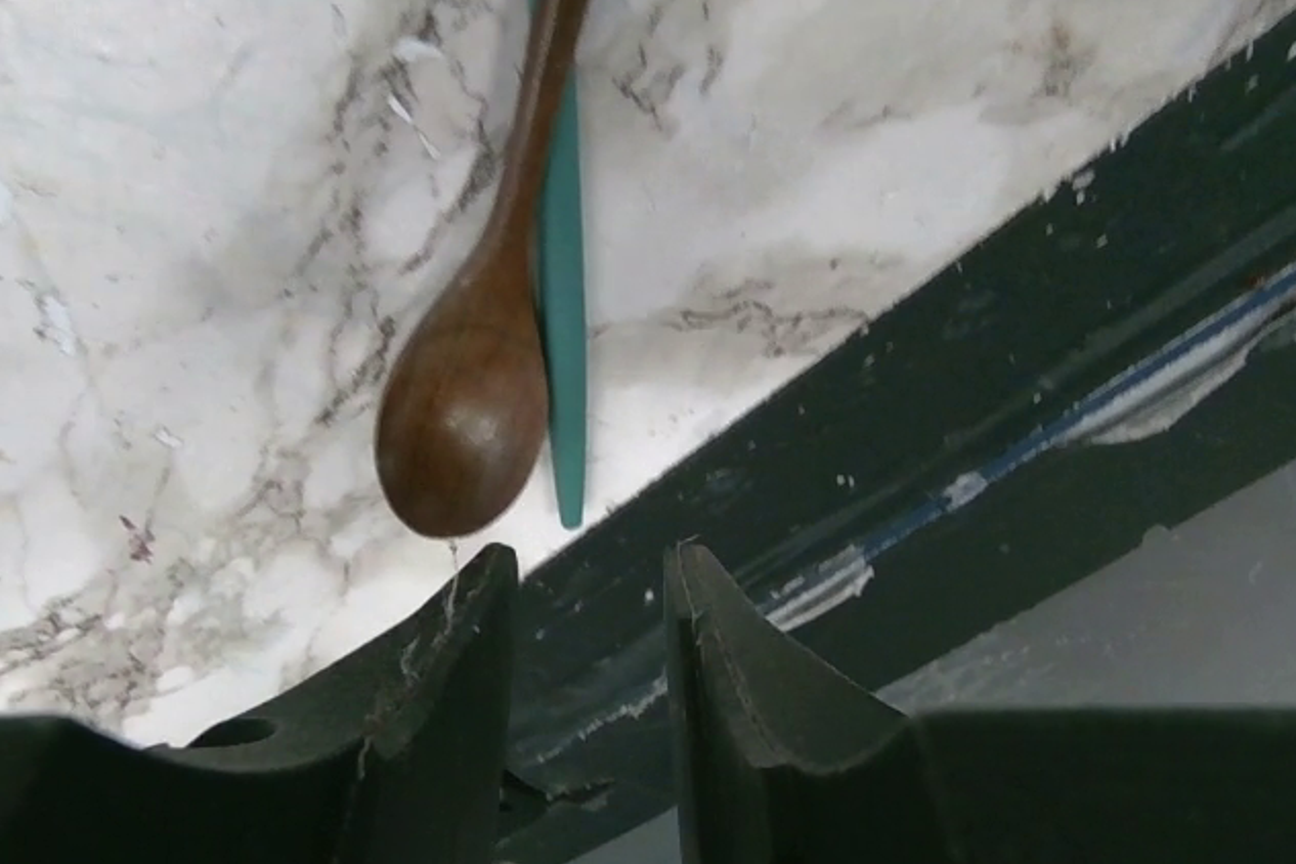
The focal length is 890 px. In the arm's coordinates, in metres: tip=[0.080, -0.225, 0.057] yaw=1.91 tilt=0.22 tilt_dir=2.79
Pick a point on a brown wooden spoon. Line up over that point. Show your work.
Brown wooden spoon: pixel (465, 390)
Going straight down, the gripper lands at: (572, 408)
Error right in the image: about -0.021 m
Error up in the image: about 0.014 m
Image right, in the arm's axes = (cos(yaw), sin(yaw)) = (cos(1.91), sin(1.91)) = (-0.333, 0.943)
Image up, in the arm's axes = (-sin(yaw), cos(yaw)) = (-0.943, -0.333)
Move = error right * image right + error up * image up = -0.021 * (-0.333, 0.943) + 0.014 * (-0.943, -0.333) = (-0.006, -0.024) m
Goal = tip + move = (0.080, -0.225) + (-0.006, -0.024) = (0.074, -0.249) m
Distance to move = sqrt((-0.006)^2 + (-0.024)^2) = 0.025 m
Lined up before moving (within 0.02 m)? 0.025 >= 0.02, so no
